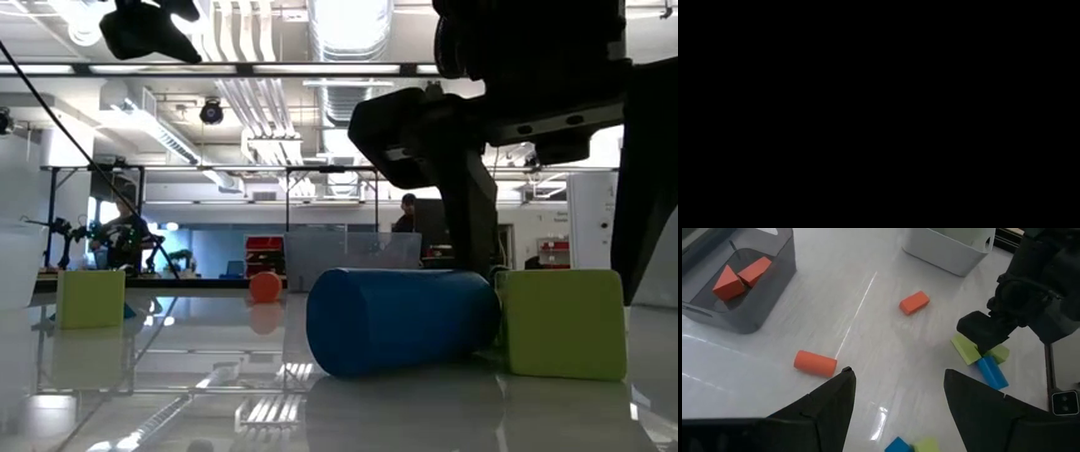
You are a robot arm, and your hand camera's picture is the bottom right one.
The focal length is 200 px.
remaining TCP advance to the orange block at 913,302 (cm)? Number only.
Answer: 31.4
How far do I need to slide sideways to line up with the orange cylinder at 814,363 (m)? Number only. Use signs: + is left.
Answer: 0.115
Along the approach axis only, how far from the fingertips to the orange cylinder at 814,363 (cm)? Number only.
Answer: 18.0
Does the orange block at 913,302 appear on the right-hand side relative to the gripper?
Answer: Yes.
